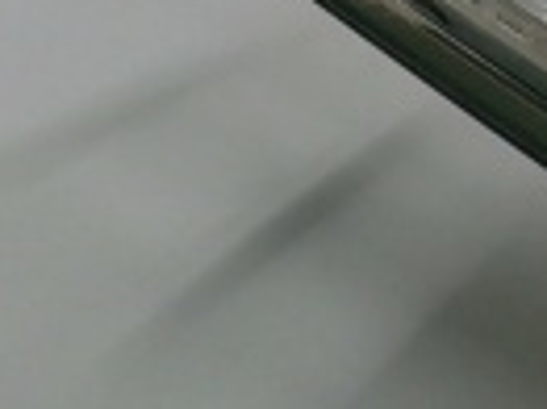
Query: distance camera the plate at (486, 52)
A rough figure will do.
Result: around 18 cm
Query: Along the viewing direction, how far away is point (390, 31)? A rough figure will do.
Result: around 18 cm
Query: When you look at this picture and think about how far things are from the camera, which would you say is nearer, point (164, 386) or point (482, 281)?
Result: point (164, 386)
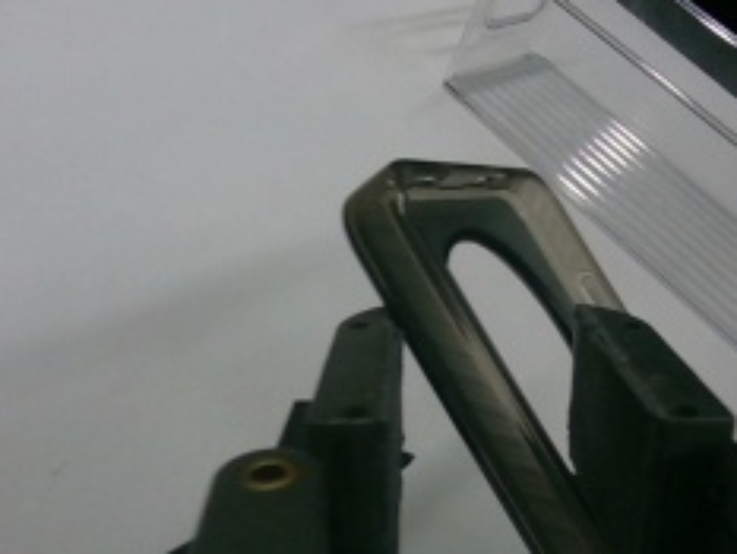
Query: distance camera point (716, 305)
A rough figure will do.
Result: around 30 cm
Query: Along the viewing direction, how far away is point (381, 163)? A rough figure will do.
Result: around 30 cm
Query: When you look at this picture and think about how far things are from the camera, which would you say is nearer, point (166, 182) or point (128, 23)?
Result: point (166, 182)
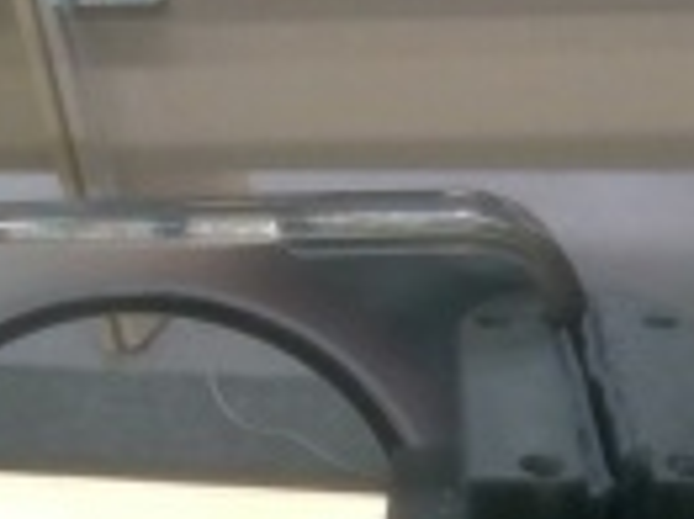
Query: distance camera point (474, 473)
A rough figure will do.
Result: around 8 cm
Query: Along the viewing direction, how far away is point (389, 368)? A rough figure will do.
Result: around 13 cm
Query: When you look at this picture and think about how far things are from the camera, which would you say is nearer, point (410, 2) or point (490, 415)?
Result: point (490, 415)
